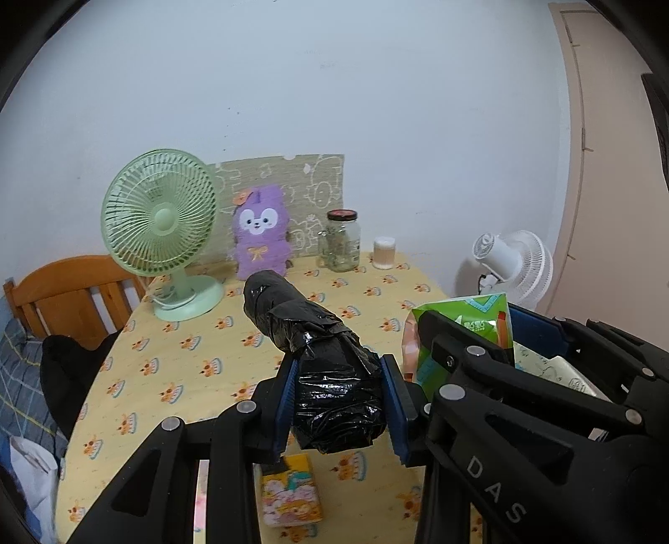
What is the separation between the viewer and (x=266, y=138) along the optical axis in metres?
0.526

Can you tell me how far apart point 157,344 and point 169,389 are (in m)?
0.122

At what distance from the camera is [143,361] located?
332 millimetres

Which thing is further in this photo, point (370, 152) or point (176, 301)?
point (370, 152)

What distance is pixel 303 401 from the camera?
0.096 m

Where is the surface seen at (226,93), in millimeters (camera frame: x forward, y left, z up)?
(438, 266, 477)

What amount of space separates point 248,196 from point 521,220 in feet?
3.212

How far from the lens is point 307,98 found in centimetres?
49.4

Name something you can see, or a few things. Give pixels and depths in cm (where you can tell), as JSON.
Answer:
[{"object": "black plastic-wrapped roll", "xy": [318, 356], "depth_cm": 10.0}, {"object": "yellow tablecloth", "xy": [201, 360], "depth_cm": 35.4}, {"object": "wooden chair", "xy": [71, 293]}, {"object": "small yellow tissue packet", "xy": [291, 494], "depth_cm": 17.7}]

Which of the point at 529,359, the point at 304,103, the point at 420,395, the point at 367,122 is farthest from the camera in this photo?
the point at 367,122

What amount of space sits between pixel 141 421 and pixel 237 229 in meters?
0.453

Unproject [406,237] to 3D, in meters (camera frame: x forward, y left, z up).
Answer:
(0.743, -0.206, 0.165)

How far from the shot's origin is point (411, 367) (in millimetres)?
127

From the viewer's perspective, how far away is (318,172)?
60.1 cm

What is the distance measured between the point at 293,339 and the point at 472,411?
0.072 metres

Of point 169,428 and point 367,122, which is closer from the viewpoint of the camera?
point 169,428

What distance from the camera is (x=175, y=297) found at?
1.534ft

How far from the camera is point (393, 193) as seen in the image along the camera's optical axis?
0.667 meters
